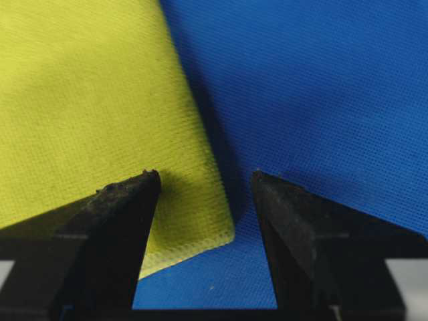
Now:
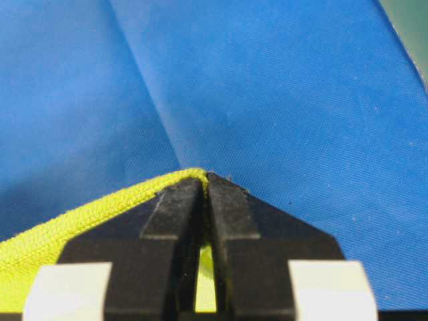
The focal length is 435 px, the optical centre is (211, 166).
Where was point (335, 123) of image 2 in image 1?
out of view
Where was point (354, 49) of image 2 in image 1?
out of view
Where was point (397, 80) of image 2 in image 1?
out of view
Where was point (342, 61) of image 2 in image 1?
out of view
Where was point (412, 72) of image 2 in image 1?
out of view
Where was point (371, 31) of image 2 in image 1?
out of view
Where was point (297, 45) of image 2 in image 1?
out of view
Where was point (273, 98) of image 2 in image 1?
out of view
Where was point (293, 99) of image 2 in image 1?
out of view
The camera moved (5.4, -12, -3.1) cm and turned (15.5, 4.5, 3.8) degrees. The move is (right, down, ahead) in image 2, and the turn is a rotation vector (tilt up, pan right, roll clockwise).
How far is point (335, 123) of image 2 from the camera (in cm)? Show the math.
Match in image 1: out of view, so can't triangulate
Depth ≈ 26.9 cm
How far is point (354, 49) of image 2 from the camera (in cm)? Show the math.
Match in image 1: out of view, so can't triangulate
Depth ≈ 28.6 cm
